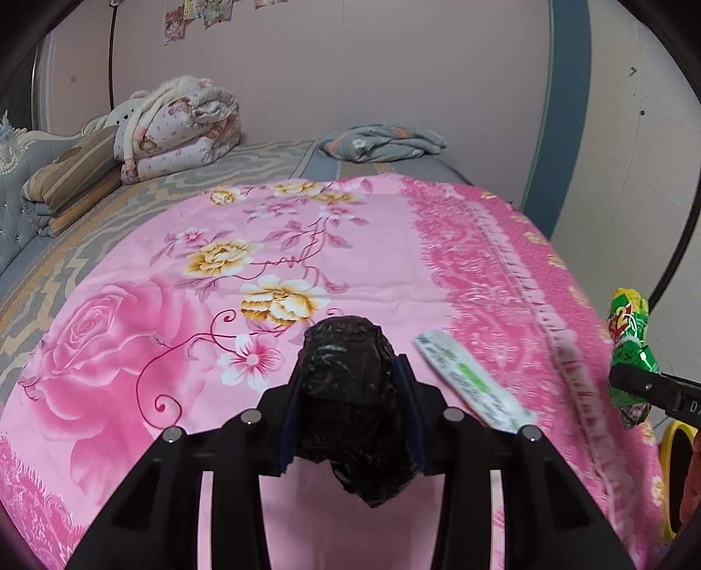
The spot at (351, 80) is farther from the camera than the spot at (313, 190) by 52.4 cm.
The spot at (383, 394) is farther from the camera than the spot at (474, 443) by 3.2 cm.
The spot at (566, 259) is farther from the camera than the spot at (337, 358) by 94.2 cm.
